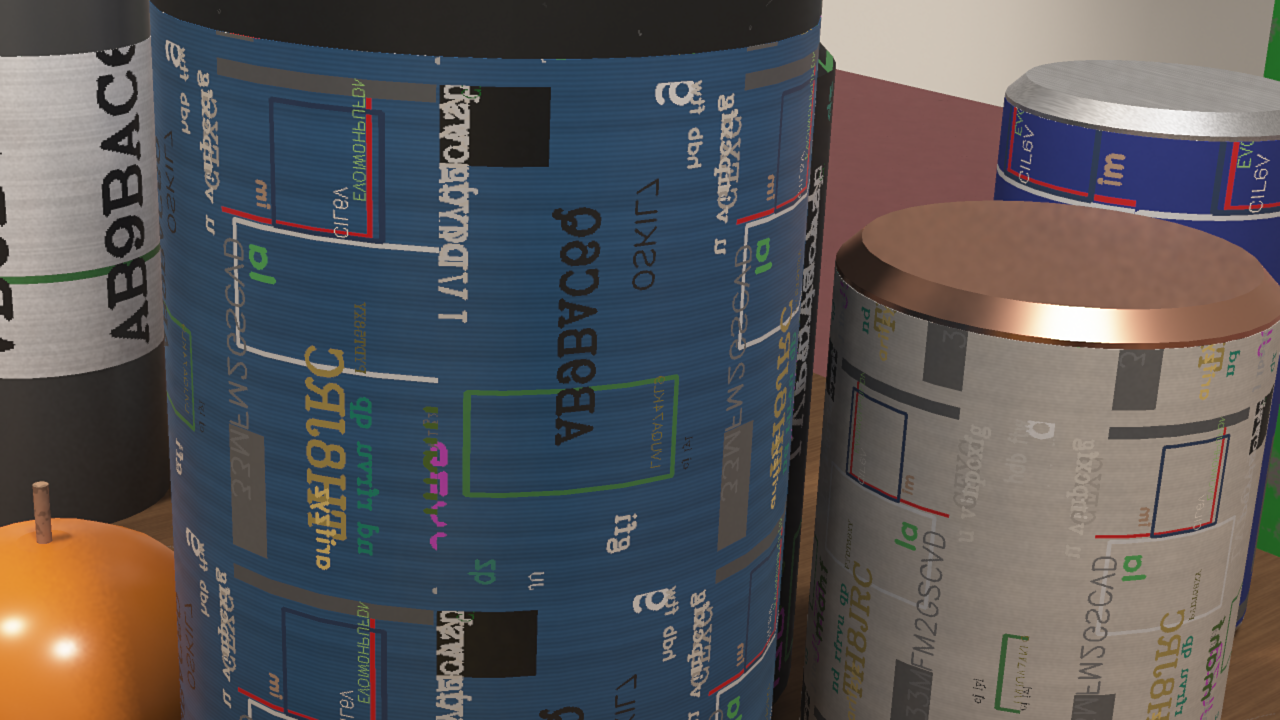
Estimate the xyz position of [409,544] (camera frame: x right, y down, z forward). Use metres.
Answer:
(-0.028, 0.022, 0.227)

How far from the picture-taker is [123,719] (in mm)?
294

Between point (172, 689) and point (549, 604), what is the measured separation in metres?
0.097

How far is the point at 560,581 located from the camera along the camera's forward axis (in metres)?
0.231

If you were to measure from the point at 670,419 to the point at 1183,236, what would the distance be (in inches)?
5.26

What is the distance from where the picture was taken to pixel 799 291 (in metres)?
0.252

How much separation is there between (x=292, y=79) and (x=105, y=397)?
25.2 centimetres

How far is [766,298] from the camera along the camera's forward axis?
0.239 meters

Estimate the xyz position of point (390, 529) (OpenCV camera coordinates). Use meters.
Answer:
(-0.030, 0.021, 0.227)

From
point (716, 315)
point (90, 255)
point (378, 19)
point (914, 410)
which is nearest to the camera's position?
point (378, 19)

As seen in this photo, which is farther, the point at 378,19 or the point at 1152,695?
the point at 1152,695

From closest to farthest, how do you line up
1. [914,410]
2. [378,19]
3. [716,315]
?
1. [378,19]
2. [716,315]
3. [914,410]

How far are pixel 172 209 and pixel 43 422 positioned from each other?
0.727 ft

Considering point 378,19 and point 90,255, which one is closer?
point 378,19

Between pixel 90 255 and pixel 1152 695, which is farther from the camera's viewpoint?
pixel 90 255

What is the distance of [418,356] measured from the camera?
21.9 cm

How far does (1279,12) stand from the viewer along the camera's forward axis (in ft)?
6.636

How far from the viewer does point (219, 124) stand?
0.221 m

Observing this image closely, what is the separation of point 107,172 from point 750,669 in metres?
0.236

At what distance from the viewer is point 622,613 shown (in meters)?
0.236

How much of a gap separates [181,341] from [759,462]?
77 millimetres

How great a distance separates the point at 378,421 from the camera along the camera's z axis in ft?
0.731

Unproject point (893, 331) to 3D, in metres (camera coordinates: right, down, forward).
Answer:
(0.040, -0.004, 0.295)
